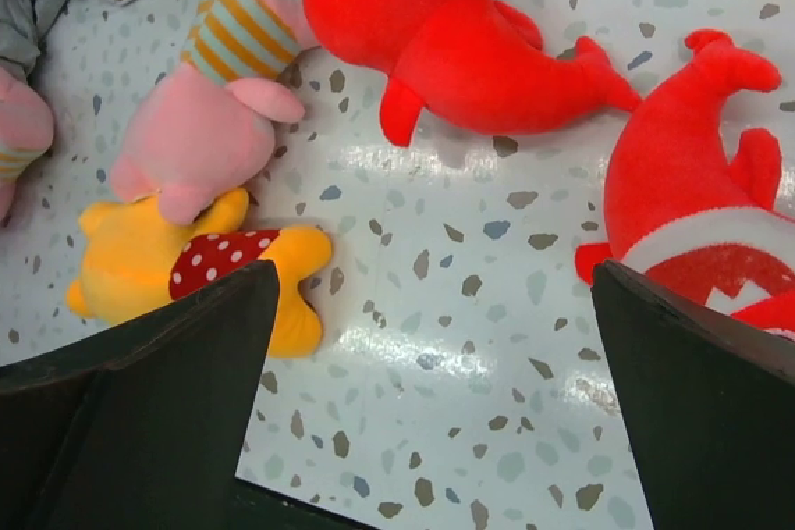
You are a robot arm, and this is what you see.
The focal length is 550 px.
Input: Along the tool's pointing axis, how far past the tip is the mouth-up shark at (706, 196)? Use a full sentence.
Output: The fingertips would draw even with the mouth-up shark at (706, 196) after a forward move of 8.9 centimetres.
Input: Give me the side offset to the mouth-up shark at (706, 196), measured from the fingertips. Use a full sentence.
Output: Measured sideways from the fingers, the position of the mouth-up shark at (706, 196) is 13.1 centimetres to the right.
